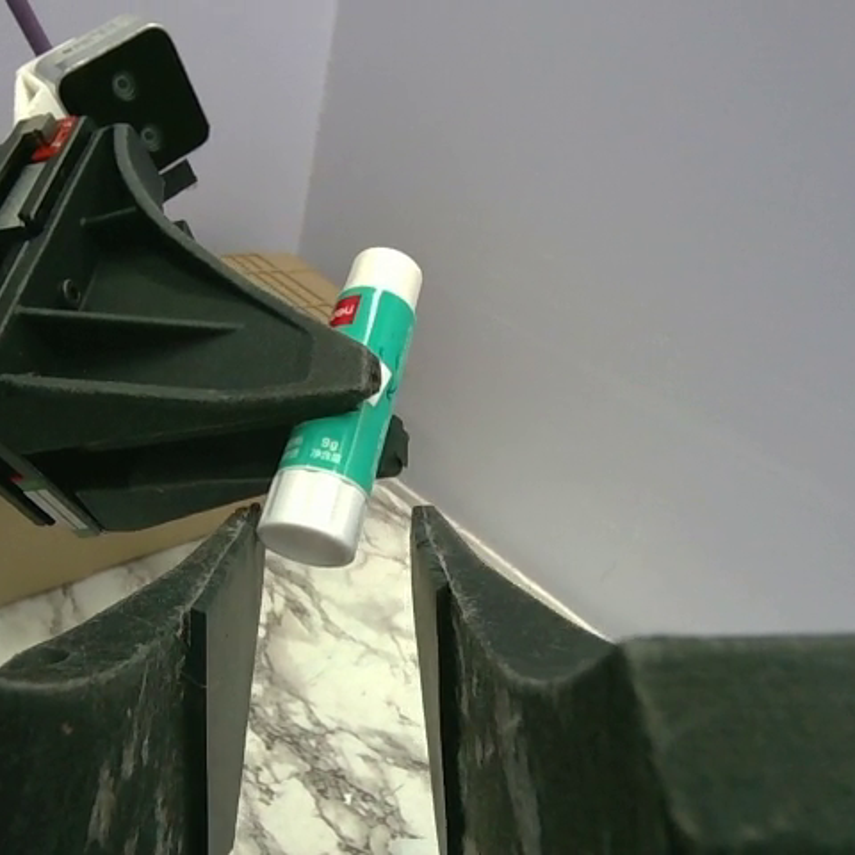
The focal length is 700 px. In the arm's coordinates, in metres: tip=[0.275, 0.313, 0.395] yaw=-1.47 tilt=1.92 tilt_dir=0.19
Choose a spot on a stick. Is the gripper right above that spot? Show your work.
Stick: pixel (346, 414)
Spot straight below the gripper: (341, 524)
Error right in the picture ≈ -0.005 m
Error up in the picture ≈ 0.001 m
Picture right, in the arm's axes = (cos(yaw), sin(yaw)) = (cos(-1.47), sin(-1.47)) = (0.101, -0.995)
Picture up, in the arm's axes = (-sin(yaw), cos(yaw)) = (0.995, 0.101)
Move = error right · picture right + error up · picture up = -0.005 · (0.101, -0.995) + 0.001 · (0.995, 0.101) = (0.000, 0.005) m
Target = tip + move = (0.275, 0.313) + (0.000, 0.005) = (0.275, 0.318) m
Distance to move = √(0.000² + 0.005²) = 0.005 m
Lined up (within 0.02 m)? 0.005 < 0.02, so yes
